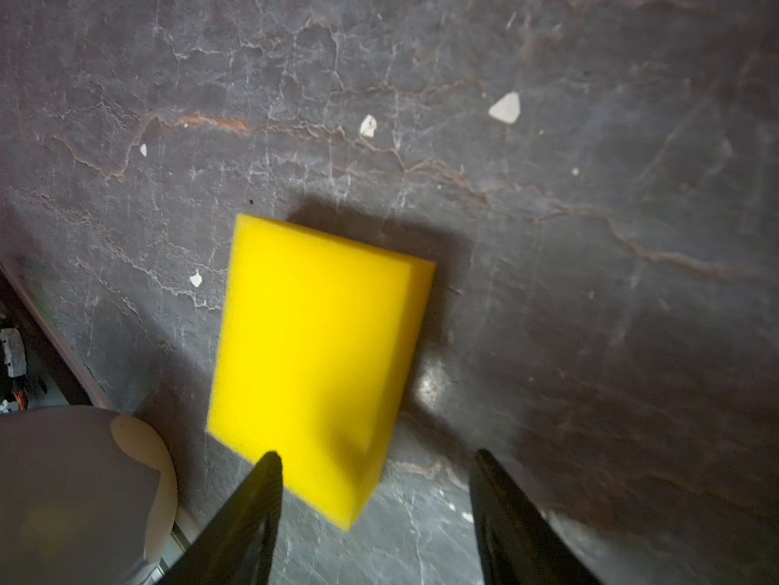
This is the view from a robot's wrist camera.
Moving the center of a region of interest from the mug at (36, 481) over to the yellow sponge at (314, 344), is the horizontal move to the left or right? right
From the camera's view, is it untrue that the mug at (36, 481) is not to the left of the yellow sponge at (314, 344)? yes
